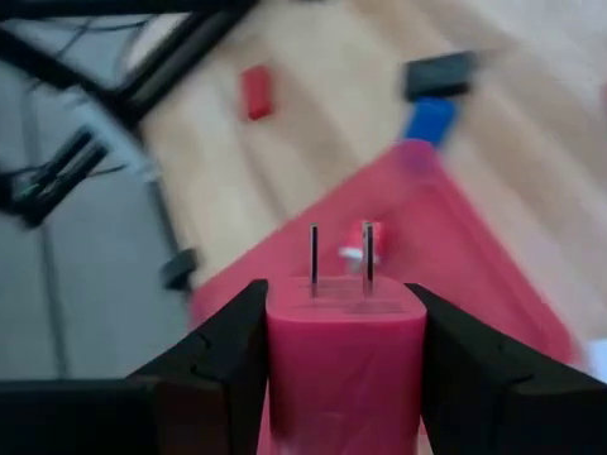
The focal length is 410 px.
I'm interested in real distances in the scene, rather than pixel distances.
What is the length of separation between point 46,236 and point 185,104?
6.130 feet

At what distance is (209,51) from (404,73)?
1.003ft

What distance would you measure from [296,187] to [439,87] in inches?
6.67

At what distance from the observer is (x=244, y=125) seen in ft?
1.64

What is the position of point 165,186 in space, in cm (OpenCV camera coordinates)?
(-18.7, -5.5, 55.1)

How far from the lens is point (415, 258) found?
356 millimetres

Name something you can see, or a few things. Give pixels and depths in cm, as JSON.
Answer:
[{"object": "red pronged block", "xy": [344, 348], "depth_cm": 8.0}]

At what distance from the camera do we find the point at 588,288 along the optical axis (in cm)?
28.9

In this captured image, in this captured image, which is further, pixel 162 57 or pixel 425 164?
pixel 162 57

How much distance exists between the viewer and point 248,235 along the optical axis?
45.7 cm

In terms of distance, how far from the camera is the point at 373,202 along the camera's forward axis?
37.6 centimetres

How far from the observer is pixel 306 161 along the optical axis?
441mm

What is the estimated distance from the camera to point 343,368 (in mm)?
81

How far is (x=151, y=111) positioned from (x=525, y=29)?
490 mm

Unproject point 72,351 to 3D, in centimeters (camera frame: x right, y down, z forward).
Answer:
(-97.5, 52.6, 170.7)

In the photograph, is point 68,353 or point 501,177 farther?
point 68,353

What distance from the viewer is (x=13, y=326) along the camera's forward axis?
1988 millimetres

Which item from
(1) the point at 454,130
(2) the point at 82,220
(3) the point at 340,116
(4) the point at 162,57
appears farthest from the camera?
(2) the point at 82,220
